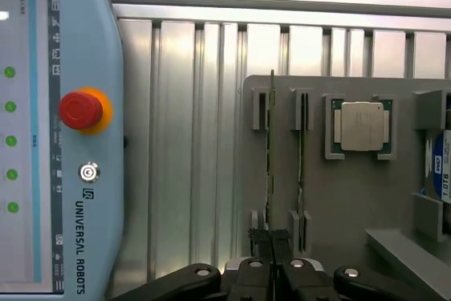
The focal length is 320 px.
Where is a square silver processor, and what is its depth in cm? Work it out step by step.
Pixel: (361, 119)
Opposite edges: (335, 126), (384, 126)
Apparent size = 384 − 335 = 49 px
Actual size ≈ 4.3 cm
Depth = focal length × actual size ÷ apparent size = 320 × 4.3 ÷ 49 = 28.1 cm
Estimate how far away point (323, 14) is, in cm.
29.7
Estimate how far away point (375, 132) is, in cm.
27.9
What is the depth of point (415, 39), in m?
0.300
